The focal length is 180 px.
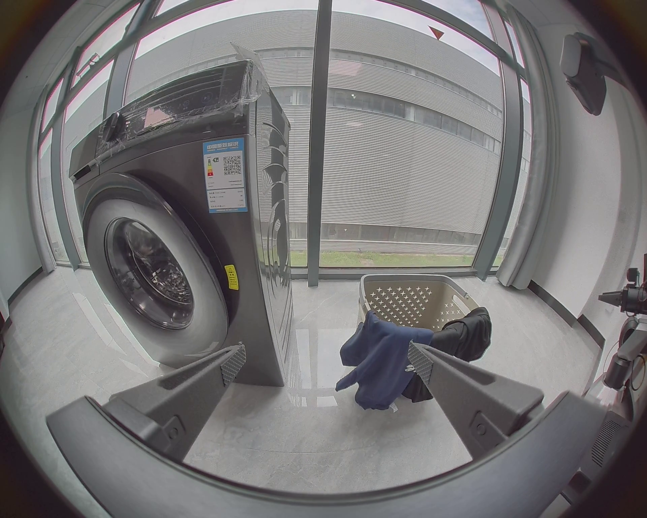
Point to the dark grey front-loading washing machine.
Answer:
(168, 154)

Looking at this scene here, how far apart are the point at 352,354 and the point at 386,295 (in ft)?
0.823

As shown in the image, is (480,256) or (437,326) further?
(480,256)

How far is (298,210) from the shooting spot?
99.8 cm

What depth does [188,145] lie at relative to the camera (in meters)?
0.193

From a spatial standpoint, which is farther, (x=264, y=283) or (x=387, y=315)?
(x=387, y=315)

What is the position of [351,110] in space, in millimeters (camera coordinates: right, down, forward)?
(156, -822, 789)

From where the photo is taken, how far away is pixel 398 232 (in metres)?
1.152

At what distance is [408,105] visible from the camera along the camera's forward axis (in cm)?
76.7

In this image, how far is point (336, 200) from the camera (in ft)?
3.380

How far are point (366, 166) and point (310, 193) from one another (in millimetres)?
397

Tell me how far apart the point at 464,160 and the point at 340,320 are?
1353 millimetres

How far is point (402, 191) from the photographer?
1.020 metres

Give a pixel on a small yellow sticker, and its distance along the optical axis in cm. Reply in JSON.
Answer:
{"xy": [232, 278], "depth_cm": 30.3}

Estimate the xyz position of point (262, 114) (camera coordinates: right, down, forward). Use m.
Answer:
(-0.101, -0.241, 0.231)

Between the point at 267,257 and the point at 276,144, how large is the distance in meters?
0.264

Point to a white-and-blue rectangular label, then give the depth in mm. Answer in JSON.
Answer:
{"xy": [224, 175], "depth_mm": 222}

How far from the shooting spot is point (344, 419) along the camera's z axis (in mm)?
437

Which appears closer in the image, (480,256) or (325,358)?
(325,358)

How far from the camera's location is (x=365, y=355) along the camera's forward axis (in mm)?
427
